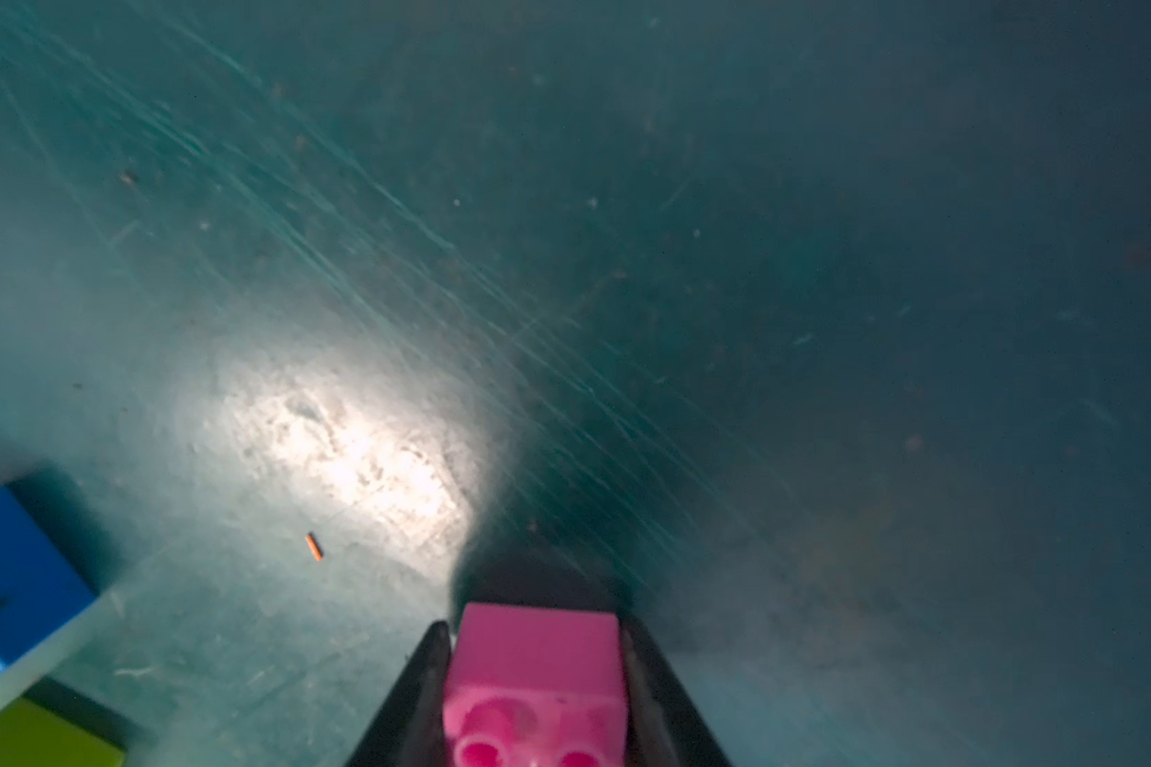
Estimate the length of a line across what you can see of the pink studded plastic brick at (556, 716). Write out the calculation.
Actual size: about 2.9 cm
Edge pixels: (443, 716), (626, 716)
Size in the image = 626 - 443 = 183 px
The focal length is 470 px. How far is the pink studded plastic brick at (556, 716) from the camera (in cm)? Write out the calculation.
Depth = focal length * actual size / size in the image = 470 * 2.9 / 183 = 7.4 cm
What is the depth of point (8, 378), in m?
0.096
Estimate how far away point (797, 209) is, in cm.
7.3
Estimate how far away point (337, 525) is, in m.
0.097
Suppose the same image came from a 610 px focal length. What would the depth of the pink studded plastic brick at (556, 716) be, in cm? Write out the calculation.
Depth = focal length * actual size / size in the image = 610 * 2.9 / 183 = 9.7 cm
